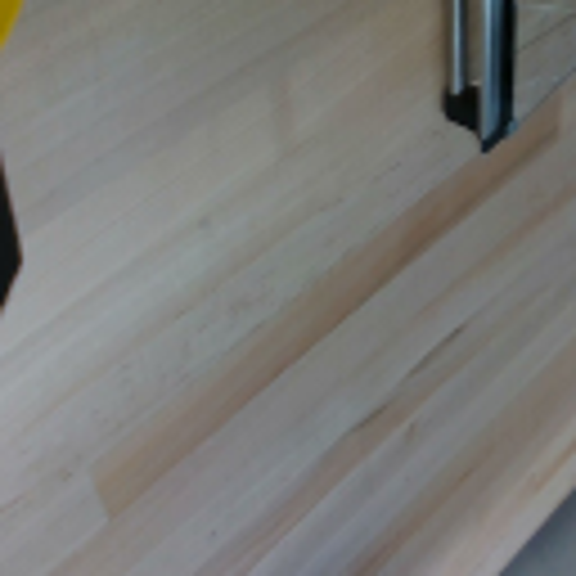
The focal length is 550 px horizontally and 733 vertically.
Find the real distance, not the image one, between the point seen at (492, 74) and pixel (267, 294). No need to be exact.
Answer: 163 mm
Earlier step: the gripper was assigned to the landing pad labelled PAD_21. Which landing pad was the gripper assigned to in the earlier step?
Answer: The gripper was assigned to PAD_21.
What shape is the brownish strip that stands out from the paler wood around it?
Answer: It is a long, narrow rectangle running diagonally.
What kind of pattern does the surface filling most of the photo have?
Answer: Diagonal wood strips with visible grain
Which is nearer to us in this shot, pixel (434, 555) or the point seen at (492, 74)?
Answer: The point seen at (492, 74)
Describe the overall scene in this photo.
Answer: A pale wooden surface made of joined strips fills most of the view, with one strip noticeably browner than the rest. A shiny metal and black object stands at the upper right, and parts of a yellow object and a dark object show at the left edge. A grey area is visible in the bottom right corner.
